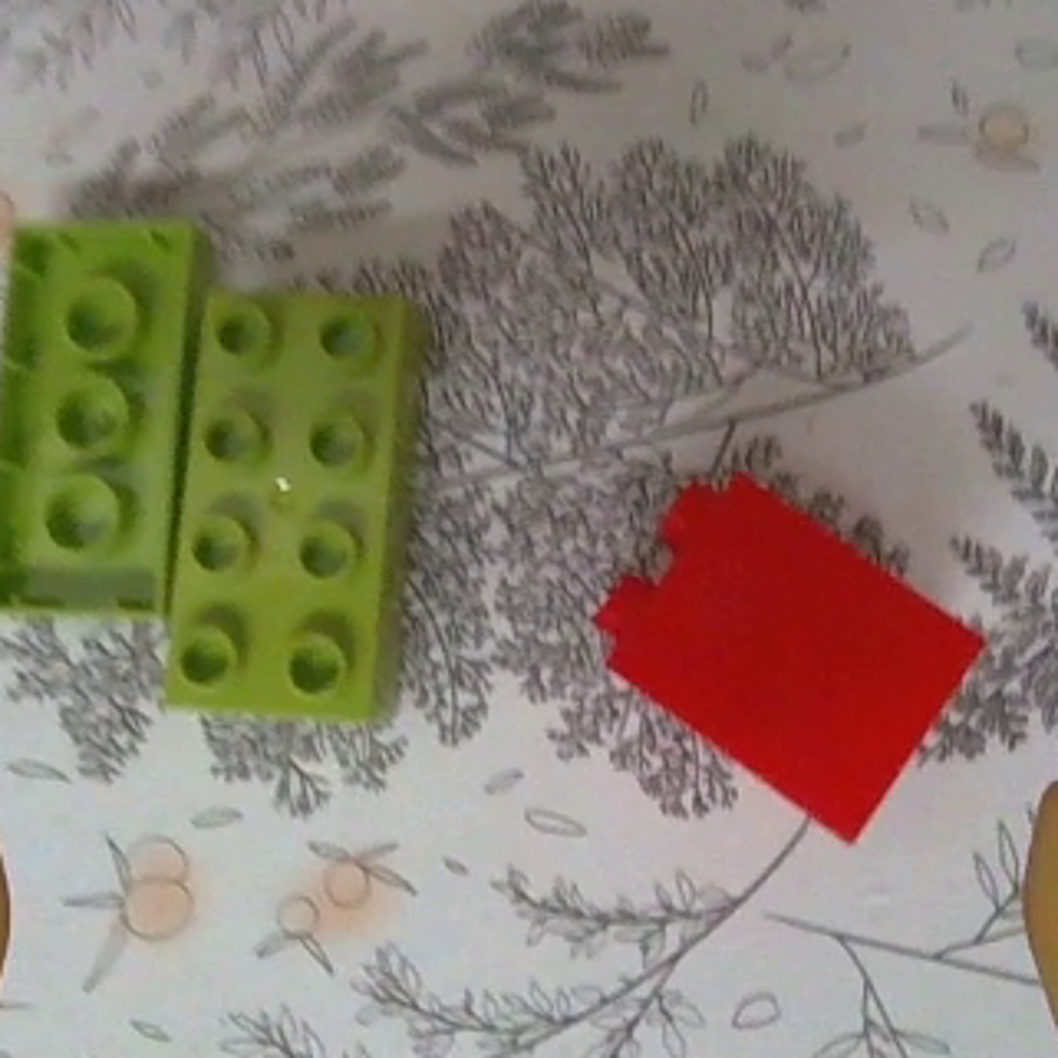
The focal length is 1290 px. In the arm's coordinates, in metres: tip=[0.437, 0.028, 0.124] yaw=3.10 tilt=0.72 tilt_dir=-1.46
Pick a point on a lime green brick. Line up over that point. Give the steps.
Lime green brick: at (304, 407)
Going straight down, the gripper lands at: (606, 783)
Gap right in the image ≈ -0.041 m
Gap up in the image ≈ 0.055 m
Image right, in the arm's axes = (cos(yaw), sin(yaw)) = (cos(3.10), sin(3.10)) = (-0.999, 0.042)
Image up, in the arm's axes = (-sin(yaw), cos(yaw)) = (-0.042, -0.999)
Move = gap right * image right + gap up * image up = -0.041 * (-0.999, 0.042) + 0.055 * (-0.042, -0.999) = (0.039, -0.057) m
Goal = tip + move = (0.437, 0.028) + (0.039, -0.057) = (0.476, -0.029) m
Distance to move = sqrt(0.039^2 + (-0.057)^2) = 0.069 m
Lined up before the move (within 0.02 m)? 0.069 >= 0.02, so no
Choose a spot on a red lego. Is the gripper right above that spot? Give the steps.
Red lego: at (772, 637)
Going straight down, the gripper lands at: (606, 783)
Gap right in the image ≈ 0.024 m
Gap up in the image ≈ 0.019 m
Image right, in the arm's axes = (cos(yaw), sin(yaw)) = (cos(3.10), sin(3.10)) = (-0.999, 0.042)
Image up, in the arm's axes = (-sin(yaw), cos(yaw)) = (-0.042, -0.999)
Move = gap right * image right + gap up * image up = 0.024 * (-0.999, 0.042) + 0.019 * (-0.042, -0.999) = (-0.025, -0.018) m
Goal = tip + move = (0.437, 0.028) + (-0.025, -0.018) = (0.412, 0.010) m
Distance to move = sqrt((-0.025)^2 + (-0.018)^2) = 0.031 m
Lined up (within 0.02 m)? 0.031 >= 0.02, so no
